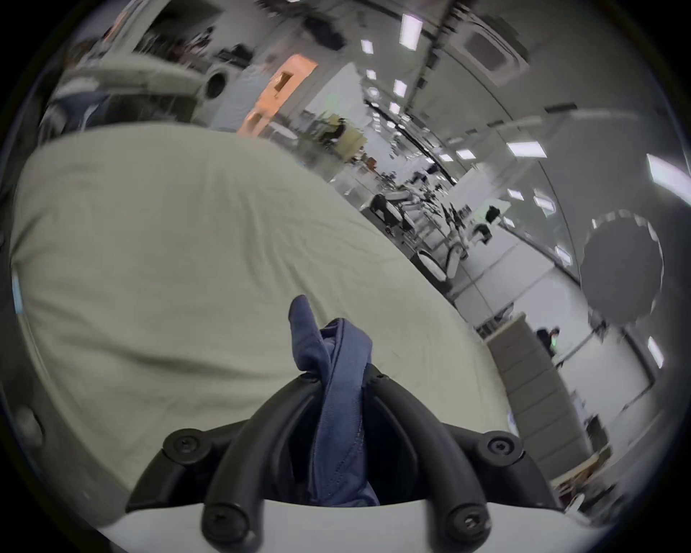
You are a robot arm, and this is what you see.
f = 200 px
Depth to the spot at (329, 307), please.
366 mm.
The spot at (288, 266) farther than the spot at (179, 380) by?
230 mm.
Which is nearer to us in this shot, the spot at (323, 242) or the spot at (303, 260)?
The spot at (303, 260).
Could you check if the spot at (389, 226) is closer to the camera than 7900 mm?
Yes.
What is the distance between the camera and the spot at (460, 413)?
409 mm.
